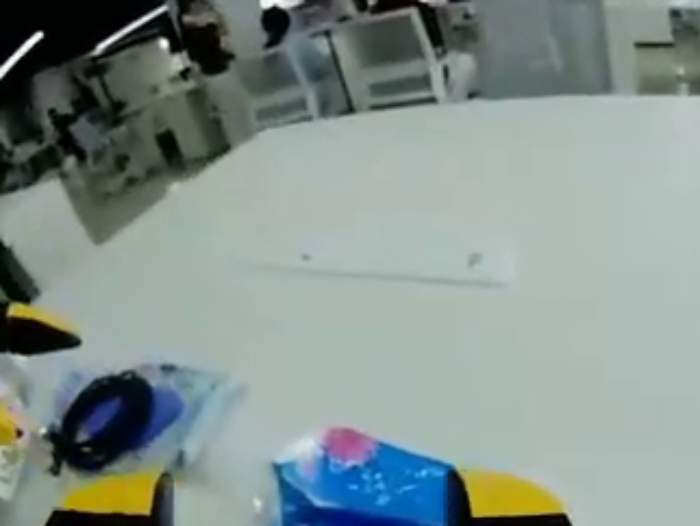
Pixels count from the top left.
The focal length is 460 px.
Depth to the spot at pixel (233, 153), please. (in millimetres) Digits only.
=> 1100
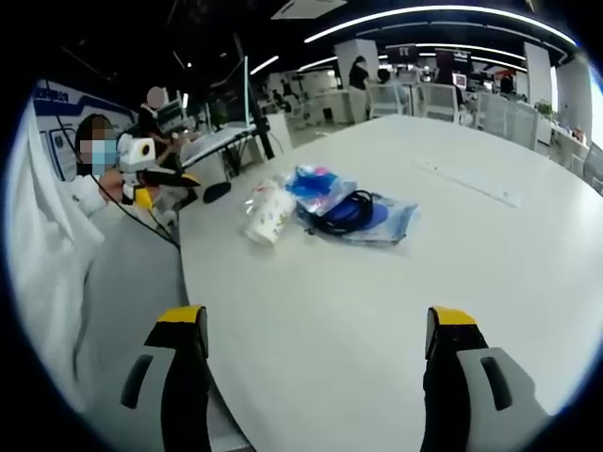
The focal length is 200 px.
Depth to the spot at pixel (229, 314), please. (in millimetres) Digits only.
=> 244
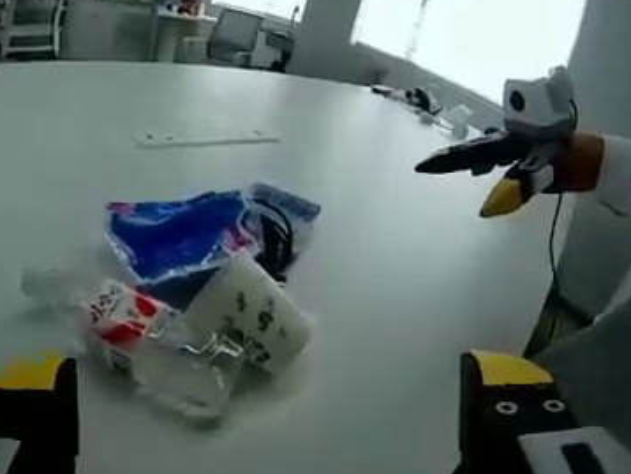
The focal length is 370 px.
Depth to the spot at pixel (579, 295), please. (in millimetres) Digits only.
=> 2093
